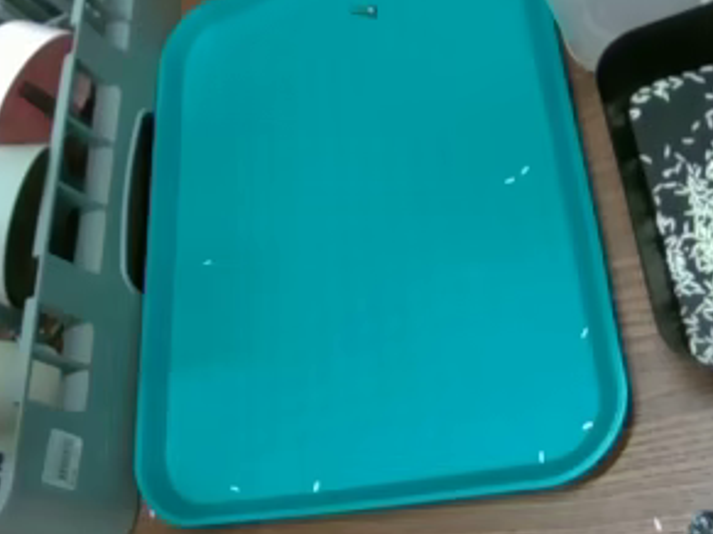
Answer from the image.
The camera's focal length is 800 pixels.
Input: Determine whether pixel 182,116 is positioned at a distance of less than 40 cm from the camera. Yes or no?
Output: No
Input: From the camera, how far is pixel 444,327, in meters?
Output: 0.458
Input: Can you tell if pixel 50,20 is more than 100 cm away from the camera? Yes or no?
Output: No
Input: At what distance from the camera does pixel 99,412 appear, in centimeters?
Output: 50.0
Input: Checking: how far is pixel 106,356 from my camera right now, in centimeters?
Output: 51.6
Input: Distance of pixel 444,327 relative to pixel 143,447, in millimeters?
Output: 210
